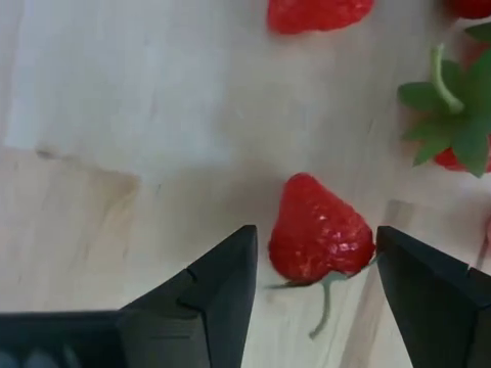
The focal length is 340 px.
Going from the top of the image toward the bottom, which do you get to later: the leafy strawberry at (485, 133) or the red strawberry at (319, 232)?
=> the red strawberry
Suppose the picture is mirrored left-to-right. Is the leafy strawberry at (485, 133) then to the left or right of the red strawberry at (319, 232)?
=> left
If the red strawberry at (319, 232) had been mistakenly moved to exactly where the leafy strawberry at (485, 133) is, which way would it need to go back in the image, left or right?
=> left
